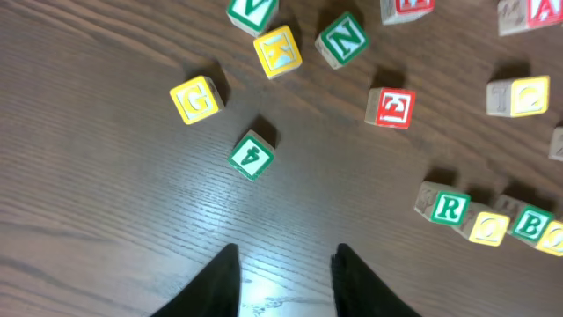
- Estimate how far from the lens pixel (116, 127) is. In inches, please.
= 10.2
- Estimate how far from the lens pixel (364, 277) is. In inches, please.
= 2.8
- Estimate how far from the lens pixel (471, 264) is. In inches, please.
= 11.8
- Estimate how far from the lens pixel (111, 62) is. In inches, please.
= 9.7
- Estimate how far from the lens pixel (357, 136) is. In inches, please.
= 10.5
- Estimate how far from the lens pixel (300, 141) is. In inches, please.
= 10.5
